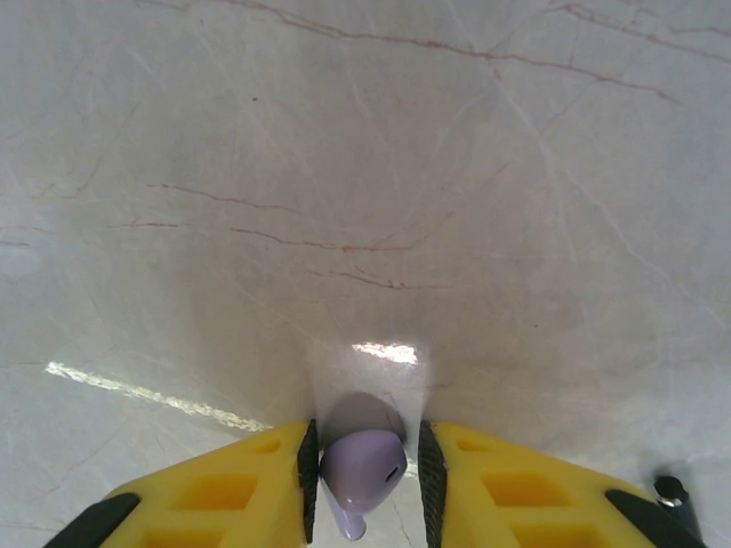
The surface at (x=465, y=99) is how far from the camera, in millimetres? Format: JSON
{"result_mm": 62}
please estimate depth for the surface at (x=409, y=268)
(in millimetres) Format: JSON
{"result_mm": 74}
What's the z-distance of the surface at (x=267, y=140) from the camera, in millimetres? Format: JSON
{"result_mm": 66}
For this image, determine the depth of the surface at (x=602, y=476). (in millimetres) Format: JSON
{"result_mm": 65}
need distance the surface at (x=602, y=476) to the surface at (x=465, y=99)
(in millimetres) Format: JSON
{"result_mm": 58}
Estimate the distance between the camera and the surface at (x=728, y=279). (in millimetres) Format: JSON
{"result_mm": 72}
